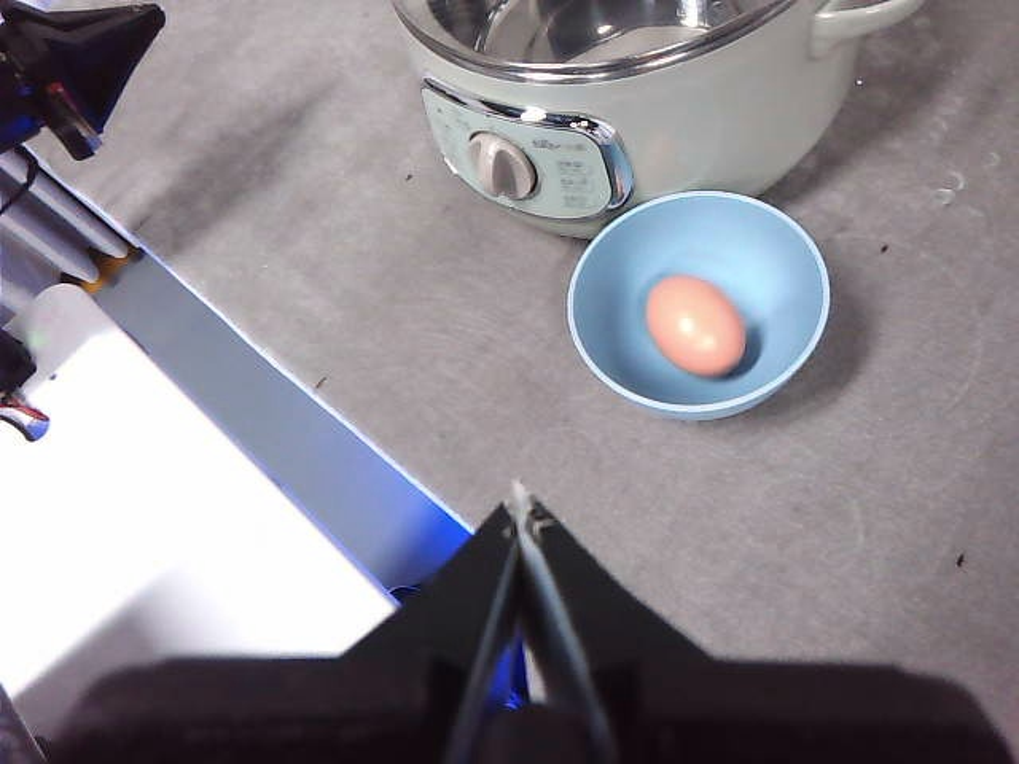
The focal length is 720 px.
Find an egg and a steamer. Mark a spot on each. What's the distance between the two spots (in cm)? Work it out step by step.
Egg: pixel (696, 325), depth: about 35.0 cm
Steamer: pixel (699, 128), depth: about 33.0 cm
Offset in the image plane: about 8.9 cm
Depth offset = 35.0 - 33.0 = 2.0 cm
Straight-line distance = sqrt(offset in the image plane^2 + depth offset^2) = sqrt(8.9^2 + 2.0^2) = 9.1 cm
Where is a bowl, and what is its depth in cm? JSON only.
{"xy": [613, 341], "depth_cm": 37.4}
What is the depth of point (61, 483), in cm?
45.0
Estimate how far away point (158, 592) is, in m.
0.40
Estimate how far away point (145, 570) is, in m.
0.41
